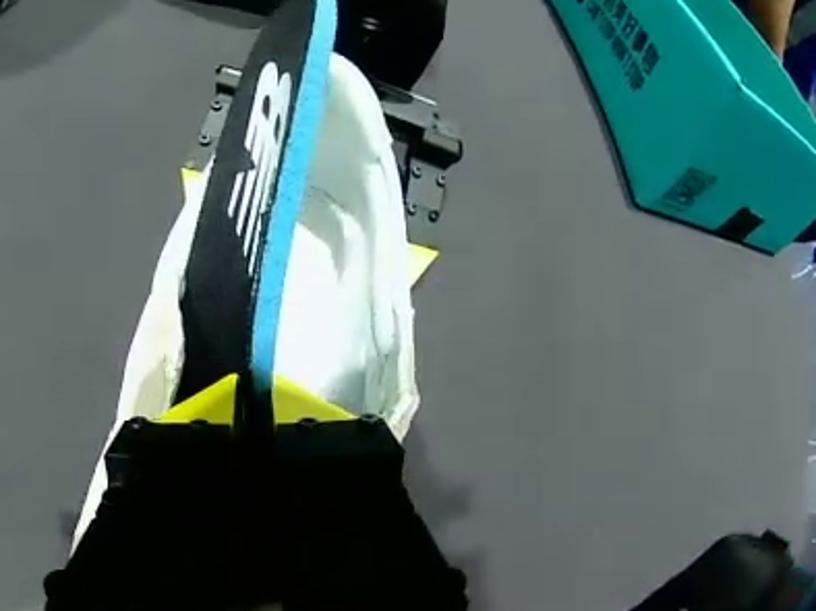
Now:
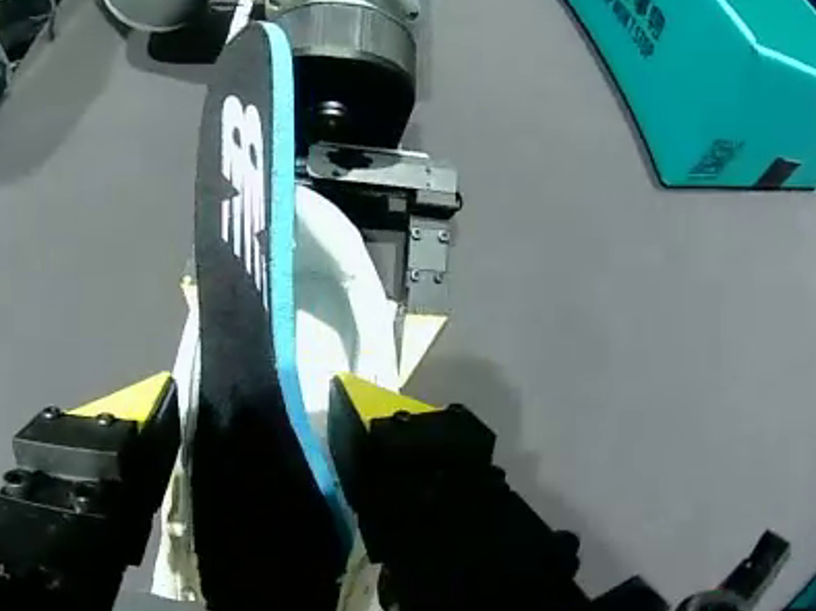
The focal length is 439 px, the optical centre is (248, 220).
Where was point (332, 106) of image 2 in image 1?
[369, 22]
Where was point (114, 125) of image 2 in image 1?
[122, 42]
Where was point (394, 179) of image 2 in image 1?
[404, 114]
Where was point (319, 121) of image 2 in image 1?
[356, 34]
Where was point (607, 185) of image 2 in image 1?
[586, 191]
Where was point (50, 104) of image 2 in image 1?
[59, 15]
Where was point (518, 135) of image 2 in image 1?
[509, 129]
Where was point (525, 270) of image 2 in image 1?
[505, 242]
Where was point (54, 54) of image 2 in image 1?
out of view
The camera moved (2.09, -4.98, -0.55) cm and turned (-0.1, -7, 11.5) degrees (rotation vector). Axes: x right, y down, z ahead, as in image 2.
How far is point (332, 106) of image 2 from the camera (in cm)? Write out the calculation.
Match in image 1: (369, 22)
Lens distortion: too large to triangulate
Estimated depth ≈ 17.0 cm
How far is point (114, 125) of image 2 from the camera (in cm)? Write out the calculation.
Match in image 1: (122, 42)
Lens distortion: too large to triangulate
Estimated depth ≈ 35.4 cm
